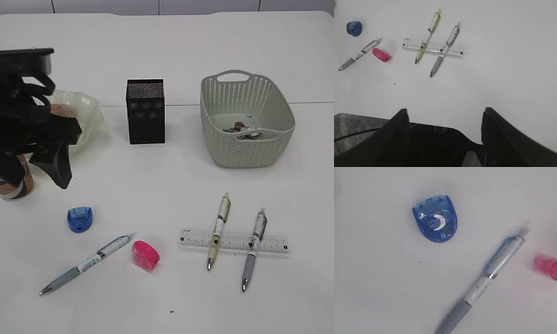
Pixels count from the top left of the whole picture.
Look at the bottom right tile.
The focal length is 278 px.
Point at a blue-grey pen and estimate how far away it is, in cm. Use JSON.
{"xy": [479, 285], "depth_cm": 27.7}
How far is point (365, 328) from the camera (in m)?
0.28
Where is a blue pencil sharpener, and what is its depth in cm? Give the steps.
Pixel: (436, 218)
Edges: (428, 198), (446, 240)
Size in pixels = √((446 - 428)² + (240 - 198)²) = 46 px
True size ≈ 4.1 cm
Depth = focal length × true size / size in pixels = 278 × 4.1 / 46 = 24.8 cm
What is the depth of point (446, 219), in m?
0.25
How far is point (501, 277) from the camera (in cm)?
28.7
